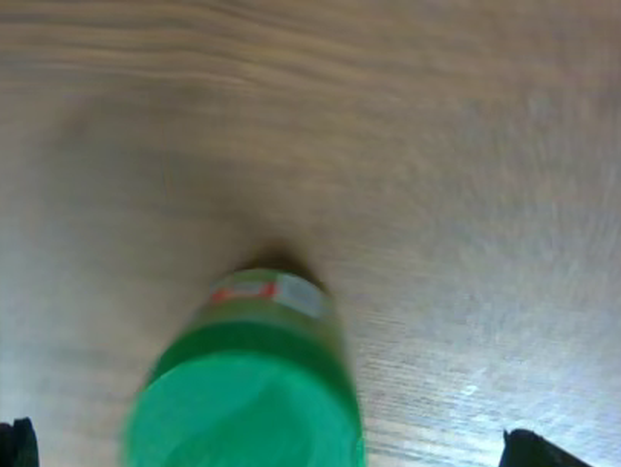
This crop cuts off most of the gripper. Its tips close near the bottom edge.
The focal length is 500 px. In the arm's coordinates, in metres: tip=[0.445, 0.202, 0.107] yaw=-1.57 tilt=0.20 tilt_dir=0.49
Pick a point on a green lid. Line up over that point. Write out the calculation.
Green lid: pixel (243, 437)
Spot straight below the gripper: (265, 384)
Gap right in the image ≈ -0.005 m
Gap up in the image ≈ -0.015 m
Image right, in the arm's axes = (cos(yaw), sin(yaw)) = (cos(-1.57), sin(-1.57)) = (0.001, -1.000)
Image up, in the arm's axes = (-sin(yaw), cos(yaw)) = (1.000, 0.001)
Move = gap right × image right + gap up × image up = -0.005 × (0.001, -1.000) + (-0.015) × (1.000, 0.001) = (-0.015, 0.005) m
New position = tip + move = (0.445, 0.202) + (-0.015, 0.005) = (0.430, 0.207) m
Length of the move = √((-0.015)² + 0.005²) = 0.016 m
Lined up before moving (within 0.02 m)? 0.016 < 0.02, so yes
